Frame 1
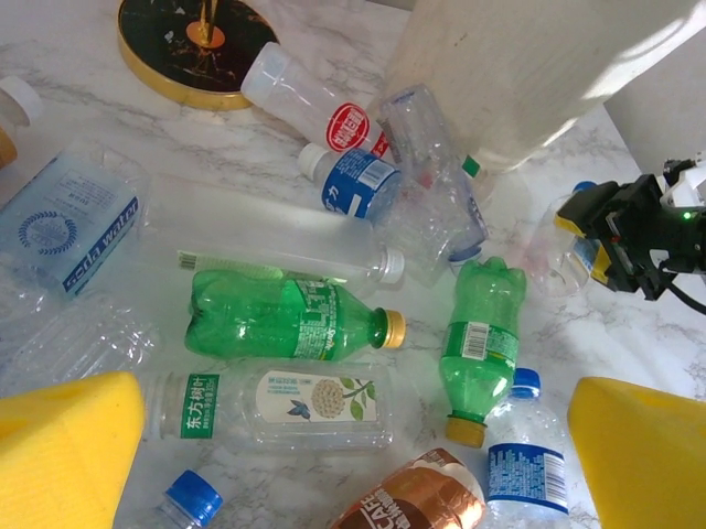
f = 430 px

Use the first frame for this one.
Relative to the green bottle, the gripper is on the left.
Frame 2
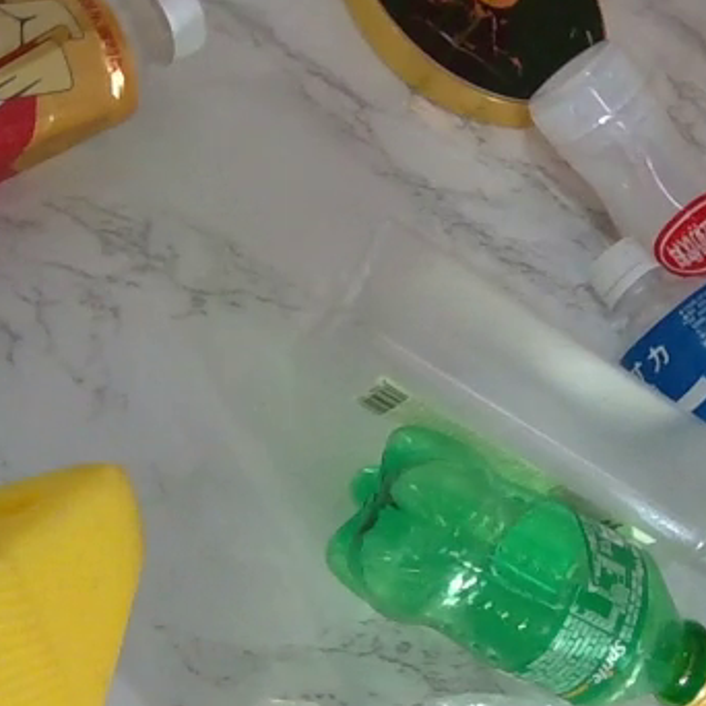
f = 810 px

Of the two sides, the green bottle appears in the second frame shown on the right.
